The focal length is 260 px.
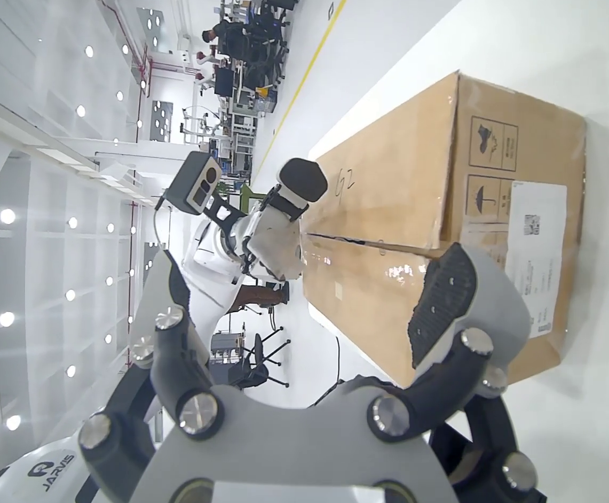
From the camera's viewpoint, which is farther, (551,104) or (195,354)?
(551,104)

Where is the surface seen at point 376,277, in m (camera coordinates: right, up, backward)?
(0.072, -0.027, -0.263)

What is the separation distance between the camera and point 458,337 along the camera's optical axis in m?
0.069

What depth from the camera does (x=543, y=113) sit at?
178mm

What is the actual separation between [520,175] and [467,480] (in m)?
0.207

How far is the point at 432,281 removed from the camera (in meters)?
0.097

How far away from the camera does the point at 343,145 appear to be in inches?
12.64

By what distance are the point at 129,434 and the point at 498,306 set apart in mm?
110

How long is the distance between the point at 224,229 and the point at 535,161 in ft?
1.116

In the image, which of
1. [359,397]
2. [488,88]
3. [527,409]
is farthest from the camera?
[527,409]

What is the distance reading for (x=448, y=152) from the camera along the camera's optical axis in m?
0.168

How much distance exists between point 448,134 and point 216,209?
0.280m

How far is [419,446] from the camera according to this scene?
0.053 meters

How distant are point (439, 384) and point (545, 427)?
32.3cm

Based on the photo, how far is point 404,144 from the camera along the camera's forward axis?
0.687ft

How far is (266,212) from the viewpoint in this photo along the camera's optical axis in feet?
0.984

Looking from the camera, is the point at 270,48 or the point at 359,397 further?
the point at 270,48

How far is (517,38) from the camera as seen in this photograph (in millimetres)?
244

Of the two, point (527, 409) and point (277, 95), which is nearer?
point (527, 409)

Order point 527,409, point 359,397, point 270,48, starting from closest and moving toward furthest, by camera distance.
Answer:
point 359,397 → point 527,409 → point 270,48

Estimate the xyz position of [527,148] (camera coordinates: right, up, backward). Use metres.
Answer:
(0.171, 0.078, -0.180)

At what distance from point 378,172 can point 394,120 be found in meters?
0.049

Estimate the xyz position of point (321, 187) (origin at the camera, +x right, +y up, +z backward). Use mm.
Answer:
(17, 73, -295)
